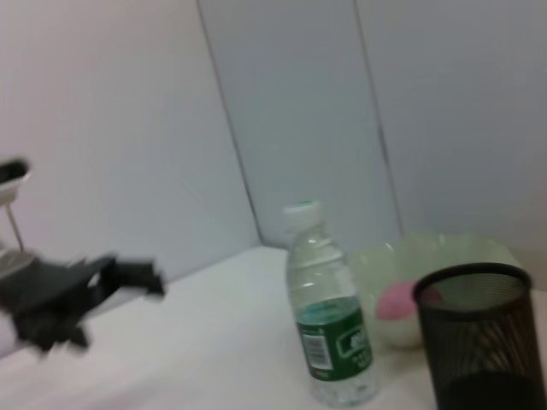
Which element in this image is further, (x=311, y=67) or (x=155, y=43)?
(x=155, y=43)

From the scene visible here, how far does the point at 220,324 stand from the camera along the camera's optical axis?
68.8 cm

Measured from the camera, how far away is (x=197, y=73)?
93.8 centimetres

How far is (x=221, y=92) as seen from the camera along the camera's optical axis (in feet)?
3.149

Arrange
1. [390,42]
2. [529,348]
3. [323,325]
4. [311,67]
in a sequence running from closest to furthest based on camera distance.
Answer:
[529,348] < [323,325] < [390,42] < [311,67]

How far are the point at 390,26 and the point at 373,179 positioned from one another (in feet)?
0.656

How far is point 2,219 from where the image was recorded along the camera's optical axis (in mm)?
782

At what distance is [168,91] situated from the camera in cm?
91.0

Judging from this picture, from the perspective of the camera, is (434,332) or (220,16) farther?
(220,16)

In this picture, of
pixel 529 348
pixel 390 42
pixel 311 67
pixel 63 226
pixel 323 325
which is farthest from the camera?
pixel 63 226

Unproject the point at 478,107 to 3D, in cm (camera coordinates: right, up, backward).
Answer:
(20.5, 10.2, -53.8)

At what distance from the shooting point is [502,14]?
487 mm

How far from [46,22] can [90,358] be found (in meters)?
0.506

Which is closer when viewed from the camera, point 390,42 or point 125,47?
point 390,42

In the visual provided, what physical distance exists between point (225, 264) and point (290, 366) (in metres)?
0.433

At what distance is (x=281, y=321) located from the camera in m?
0.644

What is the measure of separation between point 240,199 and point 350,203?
0.976 feet

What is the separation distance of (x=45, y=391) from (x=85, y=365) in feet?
0.194

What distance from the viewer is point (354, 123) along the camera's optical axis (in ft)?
2.286

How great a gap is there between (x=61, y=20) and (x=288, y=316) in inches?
22.59

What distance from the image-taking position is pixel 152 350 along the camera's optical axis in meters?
0.663

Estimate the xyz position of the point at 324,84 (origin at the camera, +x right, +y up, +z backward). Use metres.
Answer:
(0.062, 0.170, -0.720)

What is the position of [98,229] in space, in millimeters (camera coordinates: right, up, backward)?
(-296, -38, -854)
